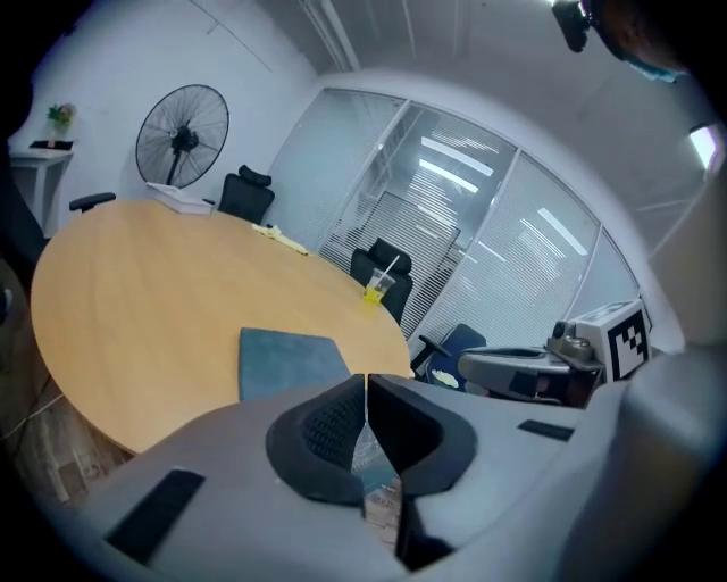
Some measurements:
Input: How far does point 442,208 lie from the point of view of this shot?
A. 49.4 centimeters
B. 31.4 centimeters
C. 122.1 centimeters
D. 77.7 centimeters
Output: C
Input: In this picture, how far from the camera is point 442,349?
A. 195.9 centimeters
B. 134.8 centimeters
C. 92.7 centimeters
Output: C
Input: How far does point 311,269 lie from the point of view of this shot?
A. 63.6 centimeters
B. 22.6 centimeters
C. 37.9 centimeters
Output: A
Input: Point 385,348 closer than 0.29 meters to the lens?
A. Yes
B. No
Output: B
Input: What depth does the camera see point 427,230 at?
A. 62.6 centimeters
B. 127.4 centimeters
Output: B
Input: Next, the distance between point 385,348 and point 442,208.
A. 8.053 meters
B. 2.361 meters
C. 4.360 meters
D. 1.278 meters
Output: D
